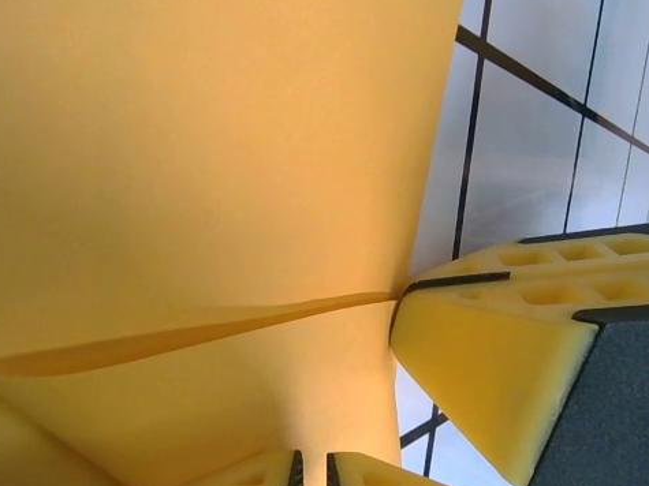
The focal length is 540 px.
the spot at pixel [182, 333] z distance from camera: 76 millimetres.
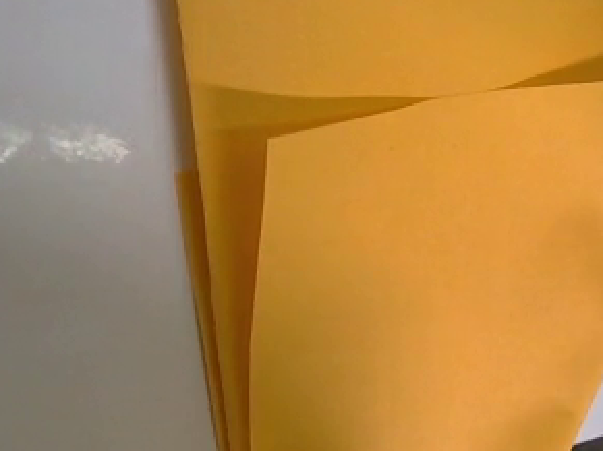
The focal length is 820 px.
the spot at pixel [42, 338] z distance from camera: 67 millimetres.
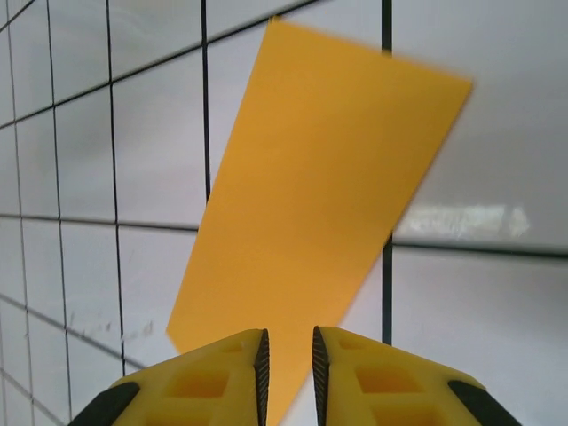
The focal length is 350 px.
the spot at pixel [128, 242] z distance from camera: 245 millimetres.
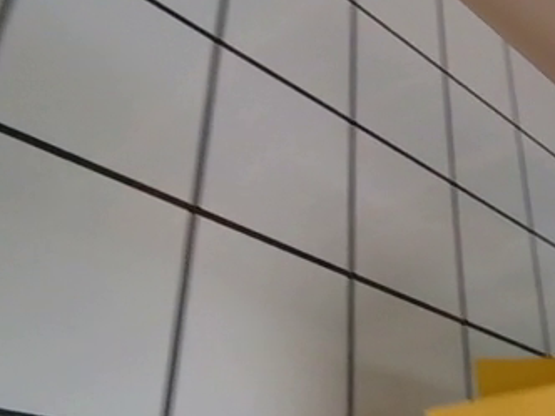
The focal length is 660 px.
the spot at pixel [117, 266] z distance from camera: 262 millimetres.
